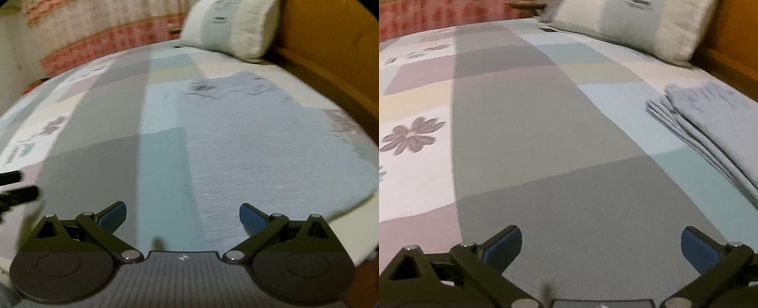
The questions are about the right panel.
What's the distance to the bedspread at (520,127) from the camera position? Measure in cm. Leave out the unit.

37.0

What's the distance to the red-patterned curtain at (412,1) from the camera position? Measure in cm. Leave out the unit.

166.4

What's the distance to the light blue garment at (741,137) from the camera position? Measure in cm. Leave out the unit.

33.1

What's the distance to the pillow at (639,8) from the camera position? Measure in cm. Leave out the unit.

69.3

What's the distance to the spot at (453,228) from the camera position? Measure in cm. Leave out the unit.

22.1

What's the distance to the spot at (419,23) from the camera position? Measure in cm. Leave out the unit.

179.5

